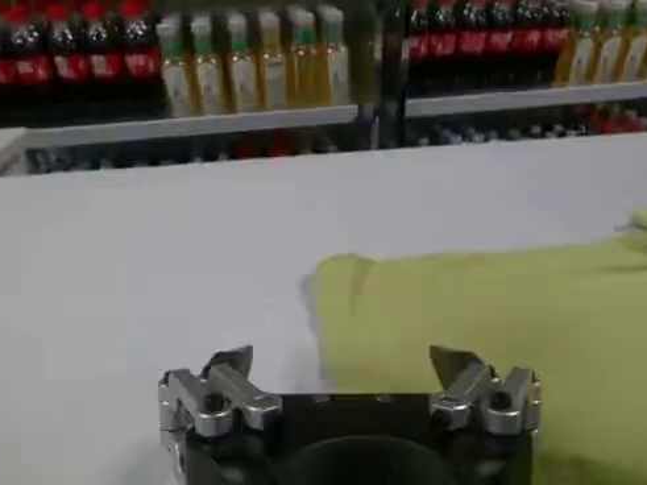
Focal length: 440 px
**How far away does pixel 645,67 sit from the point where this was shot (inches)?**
roughly 45.7 in

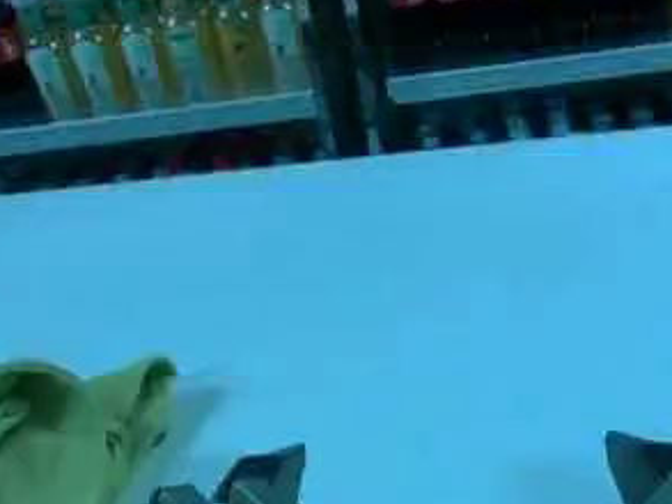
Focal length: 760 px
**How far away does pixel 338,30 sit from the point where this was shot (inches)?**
roughly 41.2 in

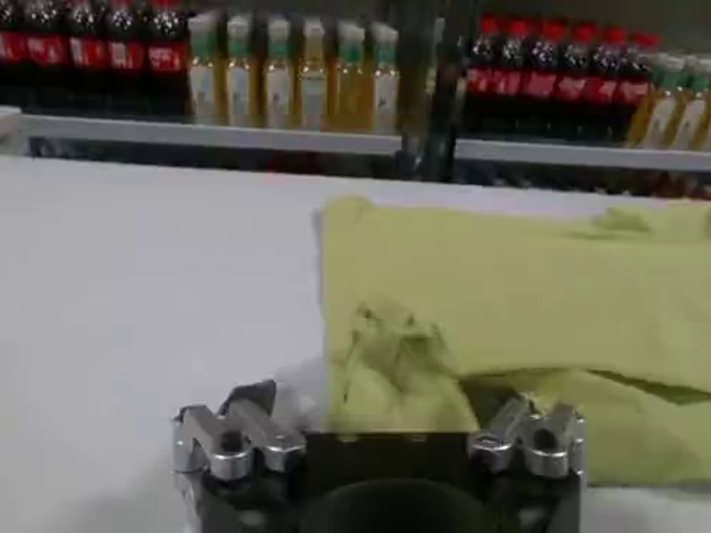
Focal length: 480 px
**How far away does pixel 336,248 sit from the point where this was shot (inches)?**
roughly 14.7 in

